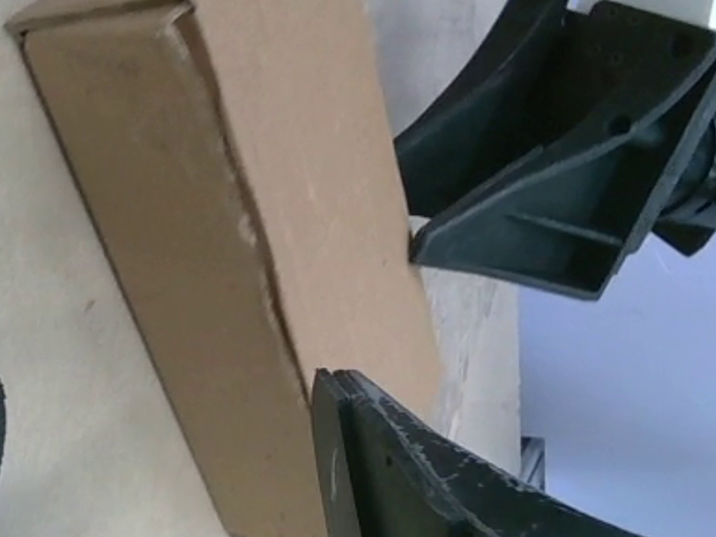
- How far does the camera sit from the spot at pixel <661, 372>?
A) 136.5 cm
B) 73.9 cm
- B
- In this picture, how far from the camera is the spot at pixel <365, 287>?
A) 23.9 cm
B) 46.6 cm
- A
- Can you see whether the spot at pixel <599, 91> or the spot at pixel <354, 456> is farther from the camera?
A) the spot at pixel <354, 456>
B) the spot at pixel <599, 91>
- B
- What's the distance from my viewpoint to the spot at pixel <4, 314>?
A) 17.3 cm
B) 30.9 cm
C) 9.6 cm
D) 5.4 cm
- A
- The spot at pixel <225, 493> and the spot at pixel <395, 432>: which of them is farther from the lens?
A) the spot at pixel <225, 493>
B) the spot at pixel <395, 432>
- A
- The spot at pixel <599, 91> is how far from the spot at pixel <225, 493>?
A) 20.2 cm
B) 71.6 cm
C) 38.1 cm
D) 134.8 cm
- A
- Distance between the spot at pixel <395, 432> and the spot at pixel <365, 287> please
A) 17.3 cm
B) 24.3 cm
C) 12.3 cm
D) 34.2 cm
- C
